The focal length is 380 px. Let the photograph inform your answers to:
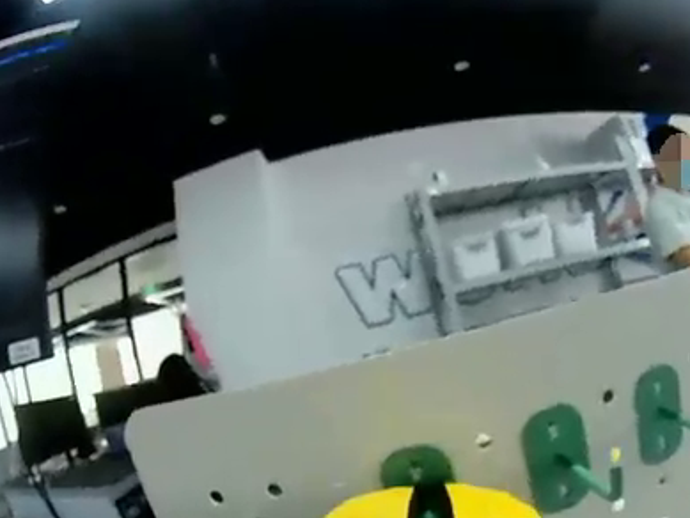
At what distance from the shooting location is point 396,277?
8.421ft

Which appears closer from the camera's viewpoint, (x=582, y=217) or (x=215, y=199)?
(x=582, y=217)

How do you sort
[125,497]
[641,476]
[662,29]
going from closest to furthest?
[641,476], [125,497], [662,29]

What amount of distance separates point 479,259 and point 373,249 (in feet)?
2.799

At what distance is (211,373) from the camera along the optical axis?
2.361 metres

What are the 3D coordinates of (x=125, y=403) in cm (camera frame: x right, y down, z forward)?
(-192.0, 109.6, 262.2)

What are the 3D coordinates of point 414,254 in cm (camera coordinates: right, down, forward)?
(47.4, -3.3, 257.6)

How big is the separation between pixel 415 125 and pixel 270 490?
9.405 feet

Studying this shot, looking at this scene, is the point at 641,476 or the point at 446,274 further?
the point at 446,274

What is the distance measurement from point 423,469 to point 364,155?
278.9cm

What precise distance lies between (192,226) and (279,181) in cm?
74.0

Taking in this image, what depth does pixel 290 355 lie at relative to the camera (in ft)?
7.965

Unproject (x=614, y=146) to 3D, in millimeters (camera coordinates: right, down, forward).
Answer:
(1850, -890, 2109)

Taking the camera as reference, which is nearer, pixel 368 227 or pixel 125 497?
pixel 125 497

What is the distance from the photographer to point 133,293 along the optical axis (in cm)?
330.3

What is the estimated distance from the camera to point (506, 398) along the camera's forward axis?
11.1cm

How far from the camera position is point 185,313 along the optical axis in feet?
7.790

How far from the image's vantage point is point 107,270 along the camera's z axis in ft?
11.212

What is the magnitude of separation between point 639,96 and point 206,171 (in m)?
3.630

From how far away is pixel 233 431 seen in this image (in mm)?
119

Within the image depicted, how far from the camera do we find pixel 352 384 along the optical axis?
118mm

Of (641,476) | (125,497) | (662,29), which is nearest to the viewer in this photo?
(641,476)

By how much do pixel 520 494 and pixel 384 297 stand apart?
2464 mm
